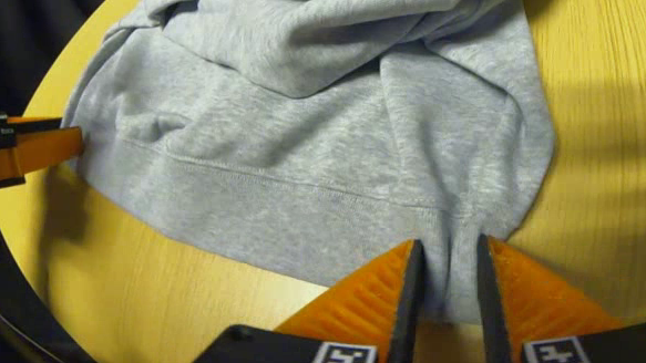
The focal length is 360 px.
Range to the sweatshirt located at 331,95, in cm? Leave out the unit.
18.8

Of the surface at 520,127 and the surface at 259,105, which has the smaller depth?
surface at 520,127

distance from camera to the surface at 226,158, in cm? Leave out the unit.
19.6

